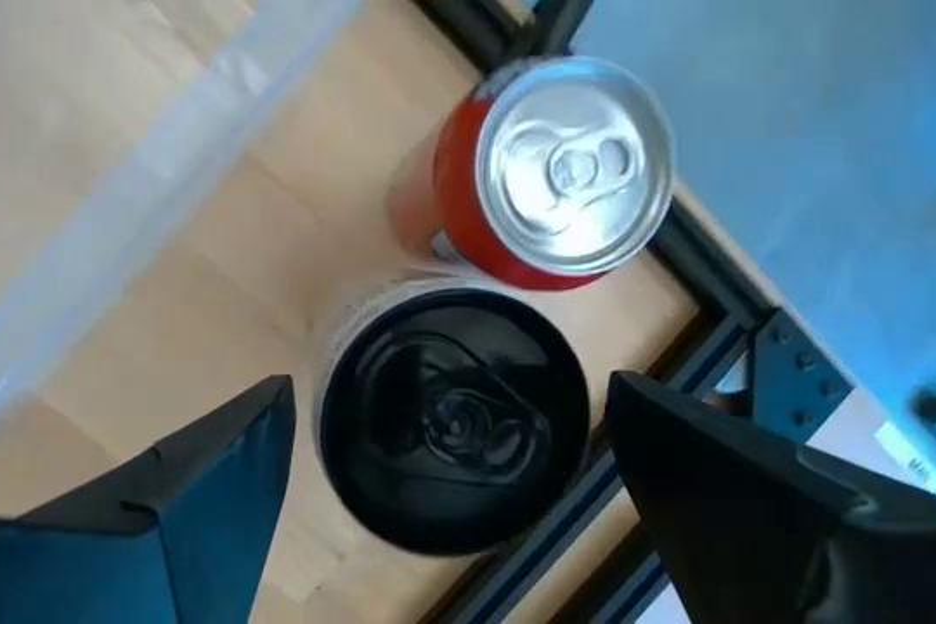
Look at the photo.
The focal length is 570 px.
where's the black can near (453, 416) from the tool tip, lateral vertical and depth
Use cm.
0.2 to the right, 0.5 down and 0.5 forward
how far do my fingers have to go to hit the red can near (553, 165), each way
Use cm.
2.9 to the right, 4.0 up and 4.9 forward
